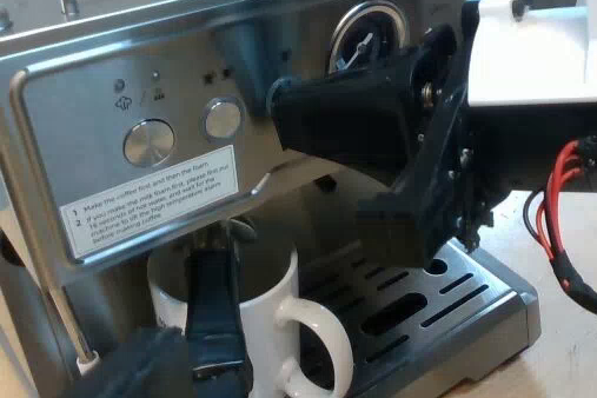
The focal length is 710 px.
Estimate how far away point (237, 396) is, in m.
0.273
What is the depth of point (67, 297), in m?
0.383
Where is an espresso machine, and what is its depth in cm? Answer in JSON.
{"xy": [143, 68], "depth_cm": 24.6}
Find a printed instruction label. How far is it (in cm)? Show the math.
Location: (137, 206)
Opposite edges: (67, 233), (234, 170)
Size in the image = √((234 − 67)² + (233 − 170)²) = 178 px
Real size ≈ 6.8 cm
Depth = focal length × real size ÷ size in the image = 710 × 6.8 ÷ 178 = 27.1 cm
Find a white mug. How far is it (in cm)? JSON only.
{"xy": [273, 309], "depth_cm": 38.1}
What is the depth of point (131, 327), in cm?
43.0
